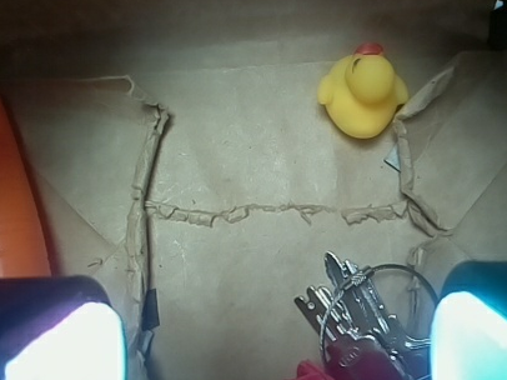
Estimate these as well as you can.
**What is the depth value of the yellow rubber duck? Roughly is fine.**
Around 16 centimeters.

**Before the grasp: does the yellow rubber duck fit within a 6 centimeters grip aperture? (yes/no)**
yes

**Compute the depth of the orange carrot in camera coordinates. Roughly is fine.**
I'd estimate 14 centimeters.

